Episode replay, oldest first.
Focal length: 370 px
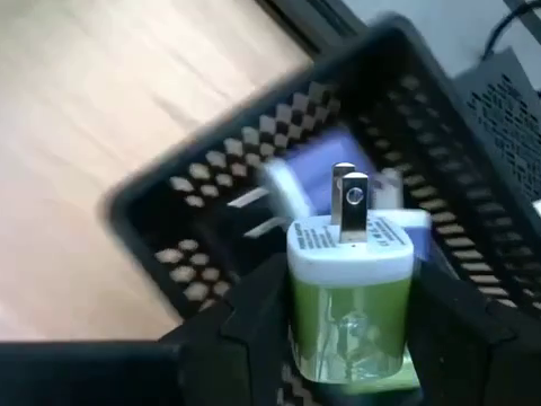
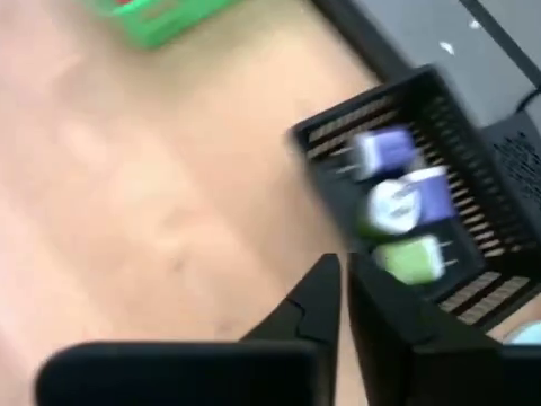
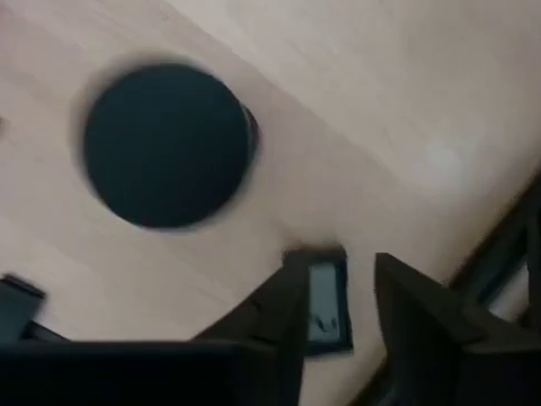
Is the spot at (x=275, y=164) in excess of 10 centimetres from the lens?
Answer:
yes
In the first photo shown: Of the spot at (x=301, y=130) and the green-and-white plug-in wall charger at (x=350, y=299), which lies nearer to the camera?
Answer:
the green-and-white plug-in wall charger at (x=350, y=299)
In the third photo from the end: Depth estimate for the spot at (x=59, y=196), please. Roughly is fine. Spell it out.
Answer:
fifteen centimetres
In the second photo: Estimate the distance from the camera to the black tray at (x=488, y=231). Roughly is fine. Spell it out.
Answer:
twenty-four centimetres
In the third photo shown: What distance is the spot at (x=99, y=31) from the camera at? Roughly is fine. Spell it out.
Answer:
nineteen centimetres
